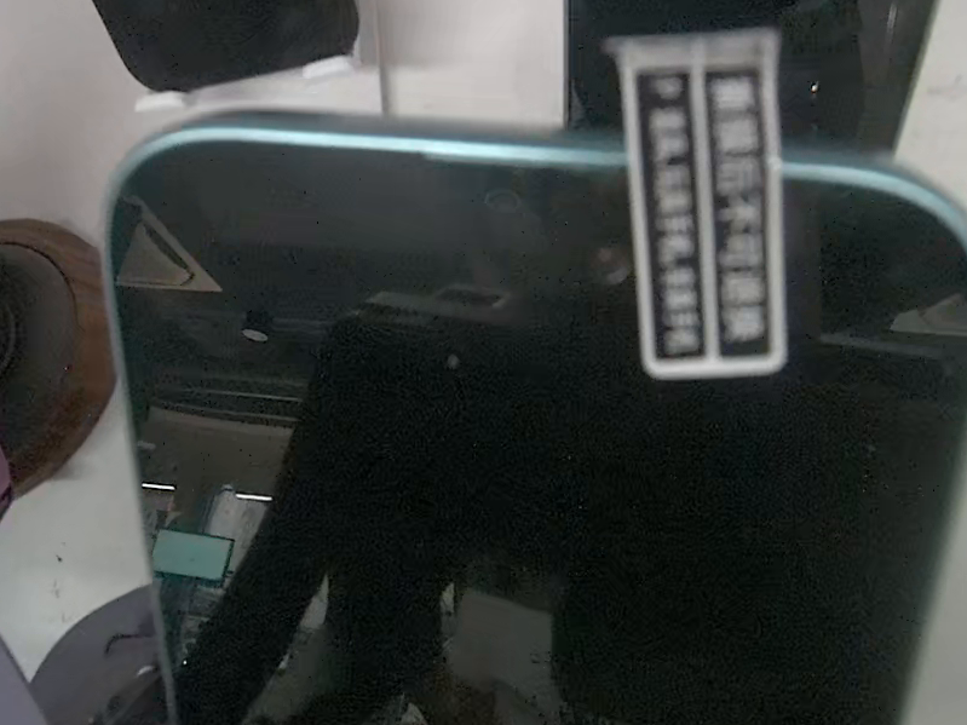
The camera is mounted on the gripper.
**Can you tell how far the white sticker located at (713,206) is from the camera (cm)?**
Its depth is about 6.0 cm.

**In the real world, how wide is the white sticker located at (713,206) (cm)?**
roughly 1.1 cm

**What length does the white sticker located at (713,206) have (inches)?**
1.0 in or so.

